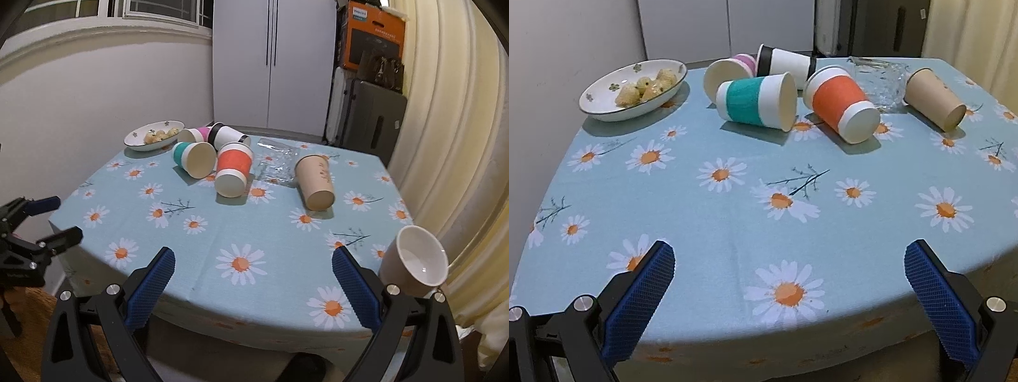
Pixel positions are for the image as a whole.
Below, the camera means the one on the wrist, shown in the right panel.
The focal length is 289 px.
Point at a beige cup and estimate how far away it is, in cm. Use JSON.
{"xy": [935, 104], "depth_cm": 37.1}
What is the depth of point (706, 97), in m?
0.449
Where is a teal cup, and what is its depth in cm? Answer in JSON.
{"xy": [757, 102], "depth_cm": 33.7}
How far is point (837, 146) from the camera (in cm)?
35.2
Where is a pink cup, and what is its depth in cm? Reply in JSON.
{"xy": [727, 71], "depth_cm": 38.9}
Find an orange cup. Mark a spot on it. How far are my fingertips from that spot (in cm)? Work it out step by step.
Where the fingertips would meet: pixel (791, 240), depth ≈ 13.1 cm
Orange cup: pixel (844, 109), depth ≈ 32.9 cm
Ahead = object depth - fingertip depth = 32.9 - 13.1 = 19.8 cm
Right of the fingertips ≈ 6.1 cm
Down from the fingertips ≈ -9.9 cm
Total distance = √(ahead² + right² + down²) = √(19.8² + 6.1² + (-9.9)²) = 23.0 cm
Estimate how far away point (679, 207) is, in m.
0.274
